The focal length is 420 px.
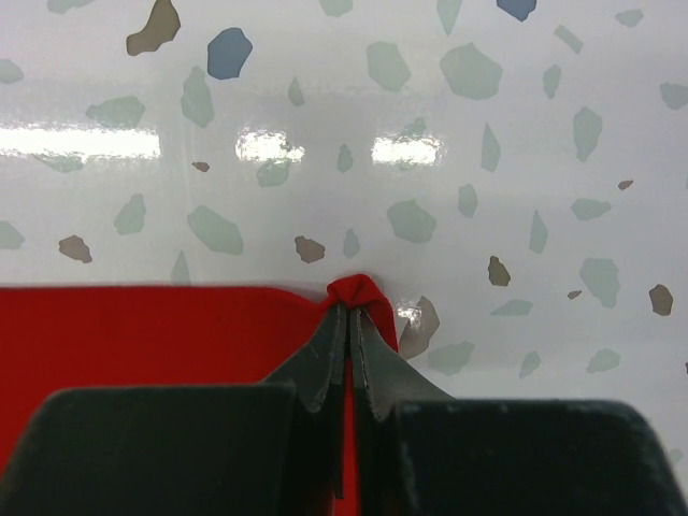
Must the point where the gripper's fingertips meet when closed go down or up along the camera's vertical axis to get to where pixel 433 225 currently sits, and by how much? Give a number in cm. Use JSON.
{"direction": "up", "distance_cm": 3.1}

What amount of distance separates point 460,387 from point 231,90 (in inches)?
5.28

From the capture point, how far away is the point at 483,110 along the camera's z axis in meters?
0.136

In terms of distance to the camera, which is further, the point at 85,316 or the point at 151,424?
the point at 85,316

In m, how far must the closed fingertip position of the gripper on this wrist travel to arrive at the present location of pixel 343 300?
0.006

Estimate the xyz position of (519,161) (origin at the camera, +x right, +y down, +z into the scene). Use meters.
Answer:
(0.056, -0.034, 0.141)

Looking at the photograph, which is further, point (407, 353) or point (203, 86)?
point (407, 353)

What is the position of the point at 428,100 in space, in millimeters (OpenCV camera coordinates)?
(24, -52, 134)

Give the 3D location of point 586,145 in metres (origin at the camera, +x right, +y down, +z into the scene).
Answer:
(0.078, -0.040, 0.141)

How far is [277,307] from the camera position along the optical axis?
0.497ft

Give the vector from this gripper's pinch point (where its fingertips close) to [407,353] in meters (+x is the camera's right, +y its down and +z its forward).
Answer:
(0.022, 0.015, 0.010)

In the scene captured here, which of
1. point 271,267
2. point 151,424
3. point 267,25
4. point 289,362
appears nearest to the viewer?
point 151,424

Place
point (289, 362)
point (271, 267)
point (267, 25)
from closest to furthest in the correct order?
point (289, 362) → point (267, 25) → point (271, 267)

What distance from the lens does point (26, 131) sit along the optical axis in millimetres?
130

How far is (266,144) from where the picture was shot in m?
0.135

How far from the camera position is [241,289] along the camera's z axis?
0.149 m

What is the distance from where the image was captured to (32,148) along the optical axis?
13.2cm

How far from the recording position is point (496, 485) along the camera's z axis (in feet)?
0.097

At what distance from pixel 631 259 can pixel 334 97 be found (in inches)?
4.76

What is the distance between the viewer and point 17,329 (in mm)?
149

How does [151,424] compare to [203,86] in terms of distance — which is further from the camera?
[203,86]

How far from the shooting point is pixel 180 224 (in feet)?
0.463

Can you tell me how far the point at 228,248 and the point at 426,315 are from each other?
74 millimetres

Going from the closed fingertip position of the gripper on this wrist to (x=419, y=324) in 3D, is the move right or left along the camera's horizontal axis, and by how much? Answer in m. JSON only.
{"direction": "right", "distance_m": 0.026}

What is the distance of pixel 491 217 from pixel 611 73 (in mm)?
58

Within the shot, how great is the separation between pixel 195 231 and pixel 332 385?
0.086 metres

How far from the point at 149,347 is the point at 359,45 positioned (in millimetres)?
126
